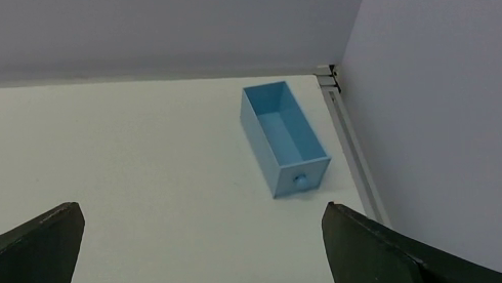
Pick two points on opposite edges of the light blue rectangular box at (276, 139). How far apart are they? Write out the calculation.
Real size ≈ 9.1 cm
Endpoints: (253, 149), (310, 125)
Size in pixels = √((310 − 253)² + (149 − 125)²) = 62 px
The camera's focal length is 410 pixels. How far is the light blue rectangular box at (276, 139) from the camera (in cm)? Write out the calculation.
Distance = focal length × real size / size in pixels = 410 × 9.1 / 62 = 60.2 cm
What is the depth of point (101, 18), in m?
0.680
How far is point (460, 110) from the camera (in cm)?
45.9
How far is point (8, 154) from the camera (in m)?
0.640
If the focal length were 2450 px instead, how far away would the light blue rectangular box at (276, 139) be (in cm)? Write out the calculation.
Distance = focal length × real size / size in pixels = 2450 × 9.1 / 62 = 359.6 cm
